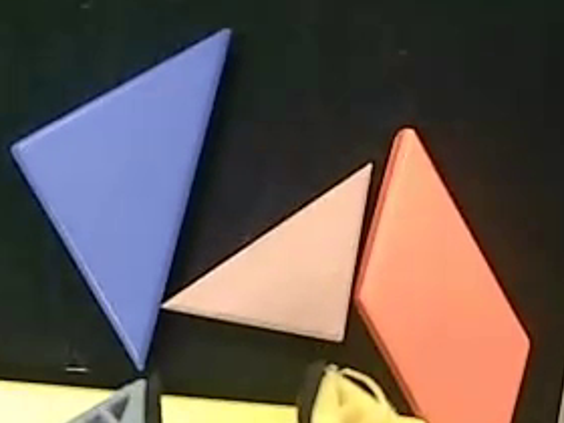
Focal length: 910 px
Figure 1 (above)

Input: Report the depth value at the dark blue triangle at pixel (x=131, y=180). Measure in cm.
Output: 16.8
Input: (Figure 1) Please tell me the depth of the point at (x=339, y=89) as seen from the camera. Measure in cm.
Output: 18.4
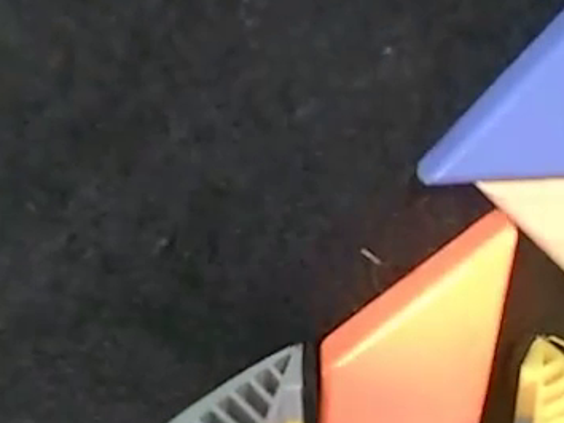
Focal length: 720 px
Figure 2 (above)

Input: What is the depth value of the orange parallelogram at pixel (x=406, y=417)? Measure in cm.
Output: 11.0
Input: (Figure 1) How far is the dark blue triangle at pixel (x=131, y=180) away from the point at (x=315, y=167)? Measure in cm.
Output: 3.7
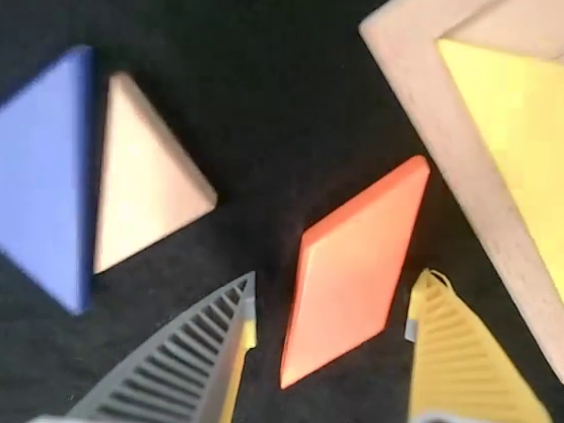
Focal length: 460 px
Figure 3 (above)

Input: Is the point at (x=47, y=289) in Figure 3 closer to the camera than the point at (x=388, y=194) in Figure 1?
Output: yes
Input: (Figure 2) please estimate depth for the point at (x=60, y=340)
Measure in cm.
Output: 11.5
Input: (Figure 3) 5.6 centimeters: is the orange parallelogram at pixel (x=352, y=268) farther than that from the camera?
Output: yes
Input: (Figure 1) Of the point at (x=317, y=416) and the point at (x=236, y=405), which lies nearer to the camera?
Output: point at (x=317, y=416)
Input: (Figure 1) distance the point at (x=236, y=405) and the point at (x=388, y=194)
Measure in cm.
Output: 5.0
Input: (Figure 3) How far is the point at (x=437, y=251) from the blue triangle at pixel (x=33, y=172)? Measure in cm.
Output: 9.4
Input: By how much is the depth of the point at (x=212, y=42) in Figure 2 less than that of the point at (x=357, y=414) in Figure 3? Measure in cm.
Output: 4.9
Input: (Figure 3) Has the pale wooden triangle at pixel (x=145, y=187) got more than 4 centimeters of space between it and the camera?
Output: yes
